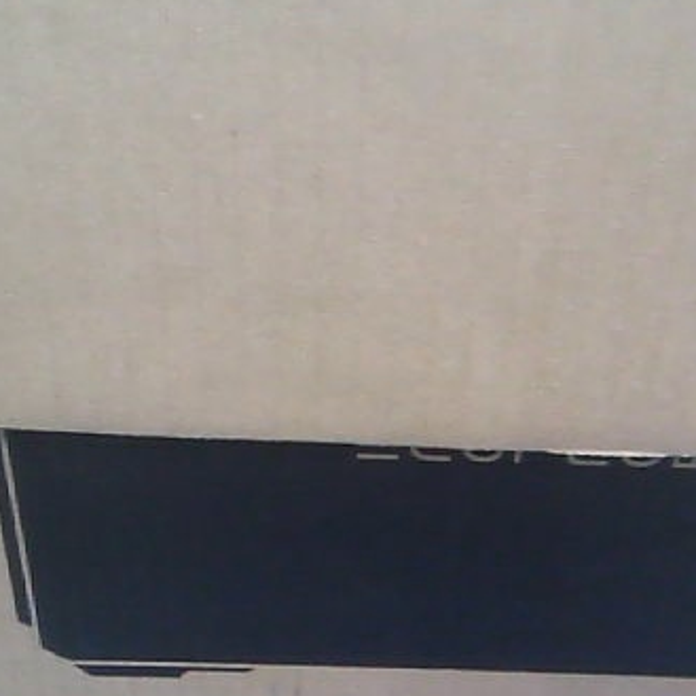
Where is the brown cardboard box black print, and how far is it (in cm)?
(125, 443), 24.0 cm
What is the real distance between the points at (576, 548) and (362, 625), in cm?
5.8
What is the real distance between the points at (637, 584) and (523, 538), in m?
0.033
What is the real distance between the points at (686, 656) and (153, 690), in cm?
14.2
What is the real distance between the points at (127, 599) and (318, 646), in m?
0.050
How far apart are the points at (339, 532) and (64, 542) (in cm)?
6.7
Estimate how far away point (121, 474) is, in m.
0.243
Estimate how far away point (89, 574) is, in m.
0.258
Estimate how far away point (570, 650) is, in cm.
27.2
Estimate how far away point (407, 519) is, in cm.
25.2
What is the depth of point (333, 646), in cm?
27.2
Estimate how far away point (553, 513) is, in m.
0.250
